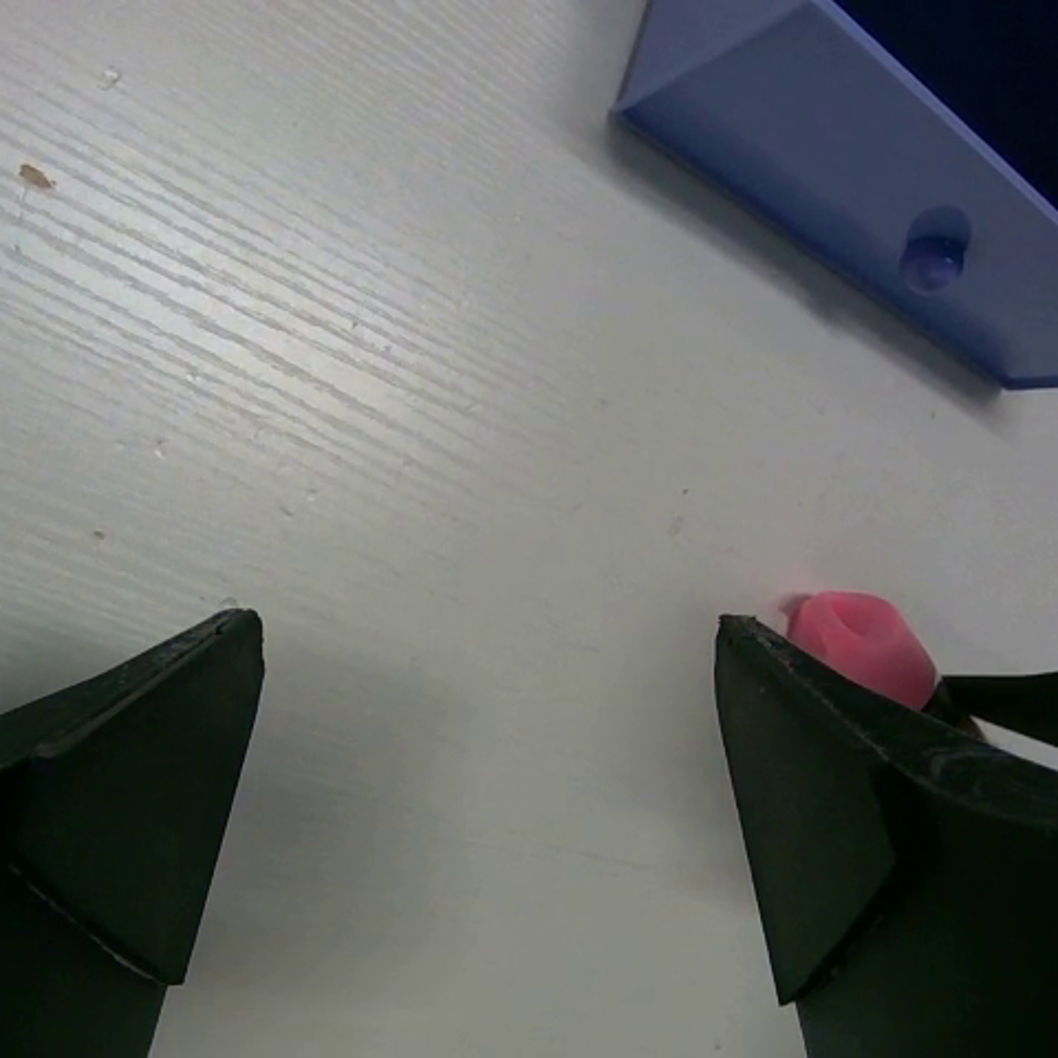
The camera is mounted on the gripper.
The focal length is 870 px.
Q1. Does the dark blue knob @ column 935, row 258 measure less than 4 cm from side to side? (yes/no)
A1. yes

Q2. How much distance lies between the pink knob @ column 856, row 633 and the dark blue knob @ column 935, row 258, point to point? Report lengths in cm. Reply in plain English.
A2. Roughly 12.4 cm.

